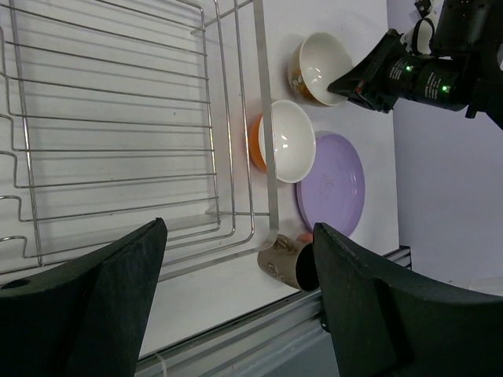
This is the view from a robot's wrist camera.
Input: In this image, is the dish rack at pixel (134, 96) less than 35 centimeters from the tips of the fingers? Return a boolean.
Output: true
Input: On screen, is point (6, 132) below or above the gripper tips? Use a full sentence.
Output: In the image, point (6, 132) is above the gripper tips.
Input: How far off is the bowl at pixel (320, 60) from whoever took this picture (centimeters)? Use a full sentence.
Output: Seen from the camera, the bowl at pixel (320, 60) lies at a depth of 51.3 centimeters.
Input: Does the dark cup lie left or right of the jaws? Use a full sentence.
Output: To reach the dark cup, the hand has to go right.
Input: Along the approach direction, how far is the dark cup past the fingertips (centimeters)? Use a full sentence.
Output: The remaining forward travel before the fingers are even with the dark cup is 10.6 centimeters.
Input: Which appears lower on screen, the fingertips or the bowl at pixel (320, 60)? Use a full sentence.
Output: In the image, the fingertips appear lower than the bowl at pixel (320, 60).
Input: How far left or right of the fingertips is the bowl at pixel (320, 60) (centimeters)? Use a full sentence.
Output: The lateral offset of the bowl at pixel (320, 60) from the gripper fingertips is 11.7 centimeters right.
